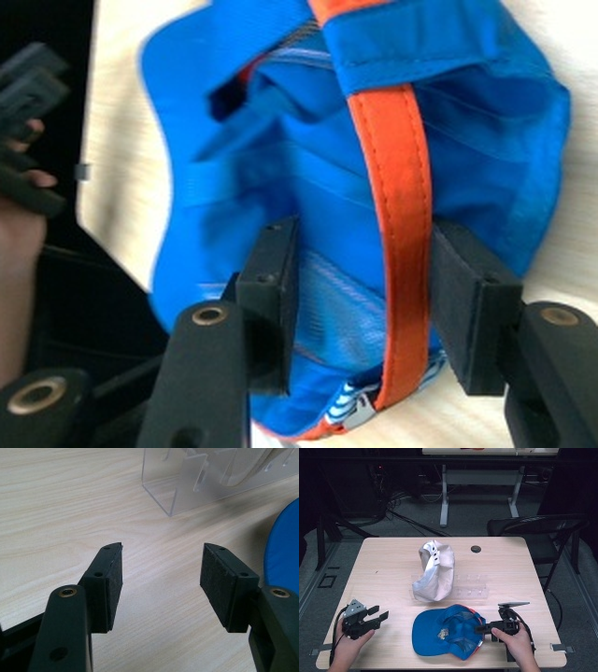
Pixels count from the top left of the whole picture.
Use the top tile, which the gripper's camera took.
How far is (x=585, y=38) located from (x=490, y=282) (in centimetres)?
8.0

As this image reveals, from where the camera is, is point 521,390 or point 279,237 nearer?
point 521,390

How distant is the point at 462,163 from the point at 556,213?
2.5 centimetres

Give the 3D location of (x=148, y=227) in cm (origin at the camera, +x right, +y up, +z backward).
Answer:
(-12.3, -0.2, -34.2)

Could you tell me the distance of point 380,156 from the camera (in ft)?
0.287

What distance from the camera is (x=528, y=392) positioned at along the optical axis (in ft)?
0.208

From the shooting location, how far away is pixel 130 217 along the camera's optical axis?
14.78 inches

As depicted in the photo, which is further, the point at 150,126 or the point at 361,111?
the point at 150,126

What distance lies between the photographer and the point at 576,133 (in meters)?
0.098

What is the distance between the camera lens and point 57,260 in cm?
48.1

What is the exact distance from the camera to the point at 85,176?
0.484 m

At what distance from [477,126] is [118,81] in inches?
15.78

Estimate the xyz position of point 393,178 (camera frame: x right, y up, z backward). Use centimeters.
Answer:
(2.1, 1.0, -8.9)

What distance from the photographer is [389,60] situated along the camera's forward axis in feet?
0.290

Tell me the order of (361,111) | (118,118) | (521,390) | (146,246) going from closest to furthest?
(521,390), (361,111), (146,246), (118,118)

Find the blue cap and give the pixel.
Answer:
(324, 168)

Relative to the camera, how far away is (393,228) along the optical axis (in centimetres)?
9.0

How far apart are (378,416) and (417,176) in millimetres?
113
